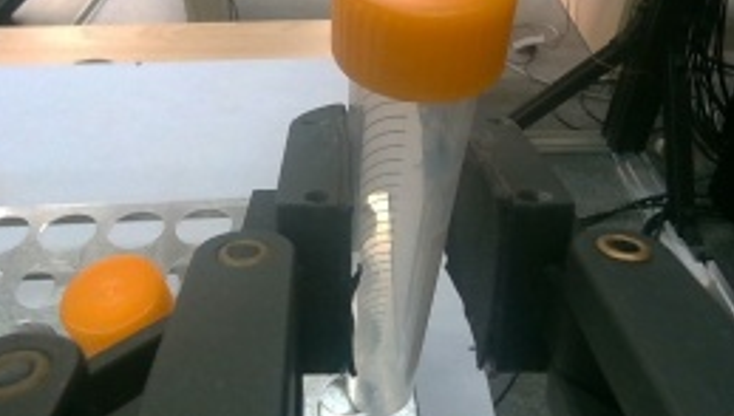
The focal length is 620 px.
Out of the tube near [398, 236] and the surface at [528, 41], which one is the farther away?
surface at [528, 41]
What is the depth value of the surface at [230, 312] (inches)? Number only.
2.5
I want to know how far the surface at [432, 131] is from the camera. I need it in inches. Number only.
2.9
